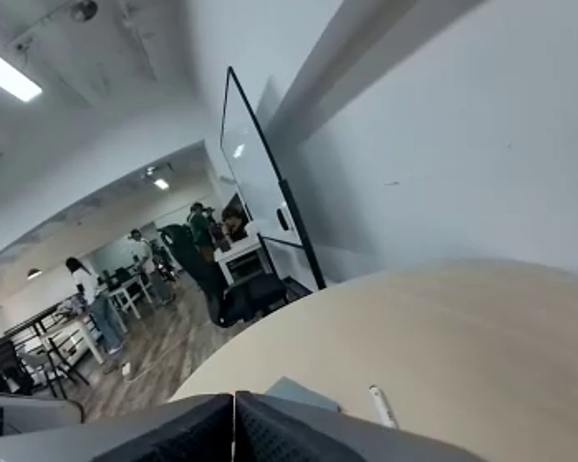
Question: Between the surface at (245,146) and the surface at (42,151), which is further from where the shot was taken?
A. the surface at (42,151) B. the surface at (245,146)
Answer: A. the surface at (42,151)

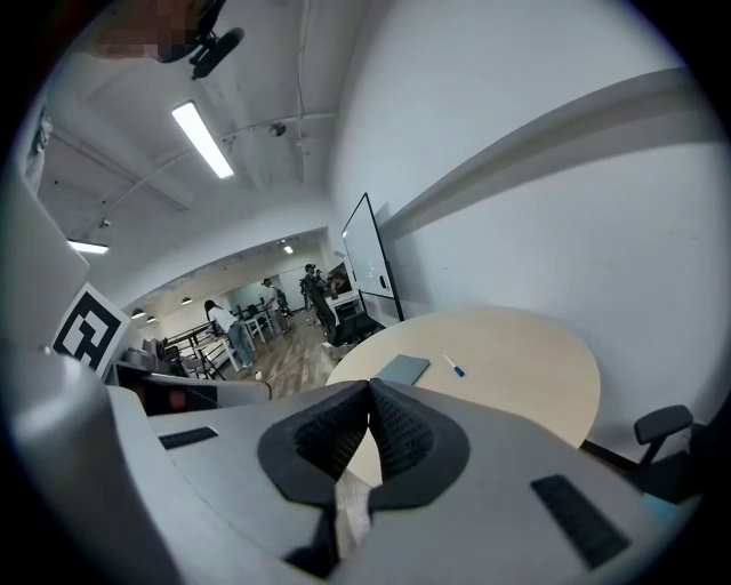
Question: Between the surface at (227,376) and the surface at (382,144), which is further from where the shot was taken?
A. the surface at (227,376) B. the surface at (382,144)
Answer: A. the surface at (227,376)

